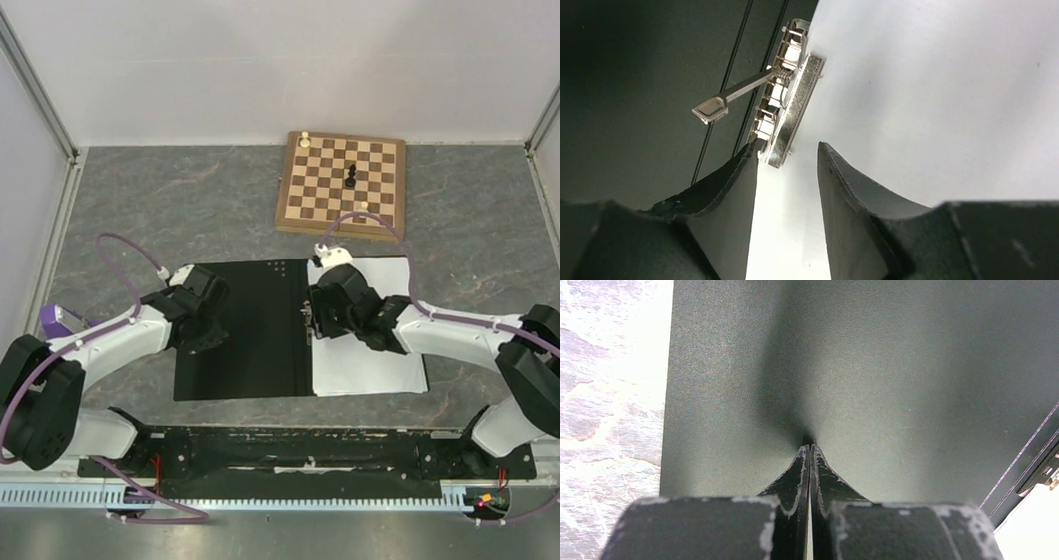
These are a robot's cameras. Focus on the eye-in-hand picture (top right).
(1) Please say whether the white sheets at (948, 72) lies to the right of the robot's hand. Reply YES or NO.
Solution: YES
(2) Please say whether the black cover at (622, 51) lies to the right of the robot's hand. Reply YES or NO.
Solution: NO
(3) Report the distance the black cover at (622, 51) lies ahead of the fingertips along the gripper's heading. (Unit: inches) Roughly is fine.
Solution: Approx. 3 in
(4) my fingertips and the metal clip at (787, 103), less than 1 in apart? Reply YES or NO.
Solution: NO
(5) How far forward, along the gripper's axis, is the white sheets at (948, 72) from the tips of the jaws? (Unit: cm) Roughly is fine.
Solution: Approx. 4 cm
